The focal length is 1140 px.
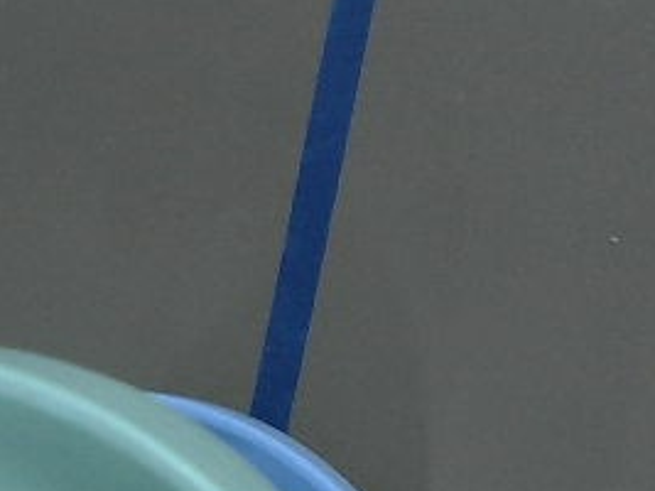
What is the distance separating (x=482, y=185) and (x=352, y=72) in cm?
4.0

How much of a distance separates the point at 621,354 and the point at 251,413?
0.286 ft

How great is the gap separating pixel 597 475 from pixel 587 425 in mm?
11

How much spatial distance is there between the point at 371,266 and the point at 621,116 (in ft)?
0.216

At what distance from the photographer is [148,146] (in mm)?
274

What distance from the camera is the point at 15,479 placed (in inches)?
7.96

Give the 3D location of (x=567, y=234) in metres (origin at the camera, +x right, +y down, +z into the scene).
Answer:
(0.054, -0.003, 0.258)

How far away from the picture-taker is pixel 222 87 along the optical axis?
0.886 feet

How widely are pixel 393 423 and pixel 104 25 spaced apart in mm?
118

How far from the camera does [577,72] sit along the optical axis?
0.838ft

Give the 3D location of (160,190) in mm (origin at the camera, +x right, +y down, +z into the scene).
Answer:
(-40, -13, 274)

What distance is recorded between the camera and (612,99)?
0.254 m

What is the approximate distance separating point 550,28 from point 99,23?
4.25 inches

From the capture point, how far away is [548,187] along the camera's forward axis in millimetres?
258

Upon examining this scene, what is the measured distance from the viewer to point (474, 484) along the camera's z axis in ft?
0.866

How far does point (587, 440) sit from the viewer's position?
259 mm

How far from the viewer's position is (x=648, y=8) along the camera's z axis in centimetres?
25.2

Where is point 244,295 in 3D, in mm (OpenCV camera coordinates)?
(-20, 12, 272)

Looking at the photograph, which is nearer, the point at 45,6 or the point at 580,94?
the point at 580,94
